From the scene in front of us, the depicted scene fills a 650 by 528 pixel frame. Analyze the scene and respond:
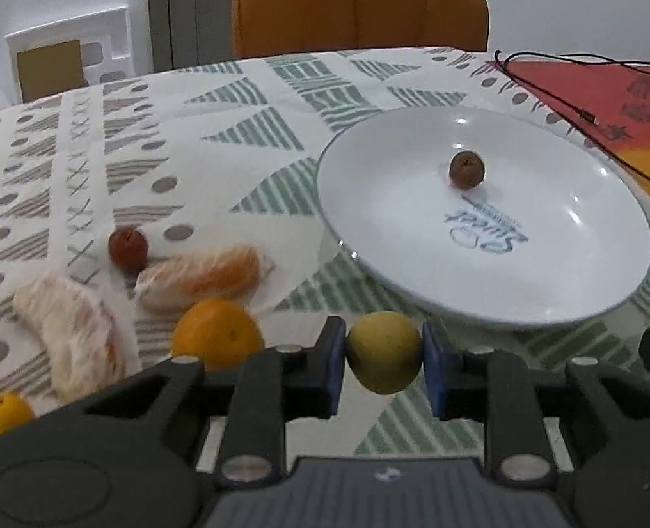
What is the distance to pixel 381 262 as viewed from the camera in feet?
0.813

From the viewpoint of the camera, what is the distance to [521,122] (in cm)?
32.2

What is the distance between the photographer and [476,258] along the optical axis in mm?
266

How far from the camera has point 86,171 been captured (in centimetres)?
31.3

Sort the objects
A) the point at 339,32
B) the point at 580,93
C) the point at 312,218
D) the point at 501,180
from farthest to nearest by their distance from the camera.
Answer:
the point at 339,32, the point at 580,93, the point at 501,180, the point at 312,218

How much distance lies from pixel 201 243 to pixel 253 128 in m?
0.132

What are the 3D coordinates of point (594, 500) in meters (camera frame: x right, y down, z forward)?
(0.033, 0.032, 0.049)

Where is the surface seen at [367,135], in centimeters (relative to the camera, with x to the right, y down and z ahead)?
(2.7, -8.4, 30.6)

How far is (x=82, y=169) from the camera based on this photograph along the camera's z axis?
0.316 meters

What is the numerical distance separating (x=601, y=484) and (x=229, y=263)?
0.212 m

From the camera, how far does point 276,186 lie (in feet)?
1.005

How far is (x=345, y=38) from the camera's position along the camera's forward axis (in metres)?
0.739

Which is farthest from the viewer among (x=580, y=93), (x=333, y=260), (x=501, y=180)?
(x=580, y=93)

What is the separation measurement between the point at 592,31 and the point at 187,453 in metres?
1.099

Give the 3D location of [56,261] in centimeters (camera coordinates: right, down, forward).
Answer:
(-16.0, 0.2, 25.0)

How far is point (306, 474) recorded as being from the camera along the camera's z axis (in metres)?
0.062

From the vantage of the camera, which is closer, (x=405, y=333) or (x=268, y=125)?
(x=405, y=333)

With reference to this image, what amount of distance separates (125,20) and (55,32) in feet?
0.823

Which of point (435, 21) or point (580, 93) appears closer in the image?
point (580, 93)

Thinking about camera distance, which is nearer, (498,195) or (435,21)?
(498,195)

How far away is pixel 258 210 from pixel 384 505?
0.825 feet

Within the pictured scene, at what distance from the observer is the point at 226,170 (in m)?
0.318

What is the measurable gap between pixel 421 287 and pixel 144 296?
0.145 meters
